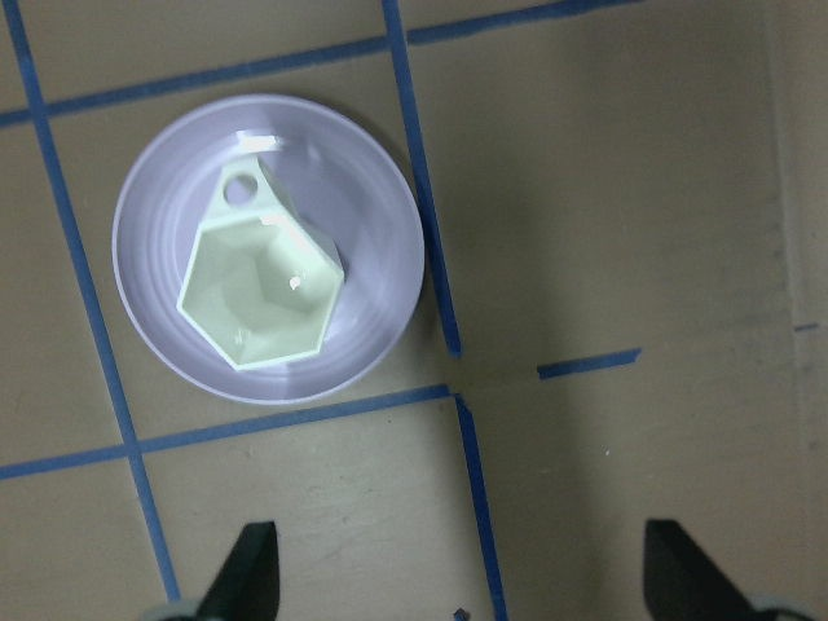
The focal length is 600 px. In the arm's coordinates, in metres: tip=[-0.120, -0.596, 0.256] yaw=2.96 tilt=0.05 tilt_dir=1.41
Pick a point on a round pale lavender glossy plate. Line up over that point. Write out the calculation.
Round pale lavender glossy plate: at (343, 181)
Where the gripper would land: (434, 335)
Offset right in the picture ~ -0.060 m
Offset up in the picture ~ 0.105 m
Picture right, in the arm's axes = (cos(yaw), sin(yaw)) = (cos(2.96), sin(2.96)) = (-0.984, 0.181)
Picture up, in the arm's axes = (-sin(yaw), cos(yaw)) = (-0.181, -0.984)
Move = offset right * picture right + offset up * picture up = -0.060 * (-0.984, 0.181) + 0.105 * (-0.181, -0.984) = (0.040, -0.114) m
New position = tip + move = (-0.120, -0.596) + (0.040, -0.114) = (-0.080, -0.710) m
Length of the move = sqrt(0.040**2 + (-0.114)**2) = 0.121 m
Lined up already (within 0.02 m)? 0.121 >= 0.02, so no
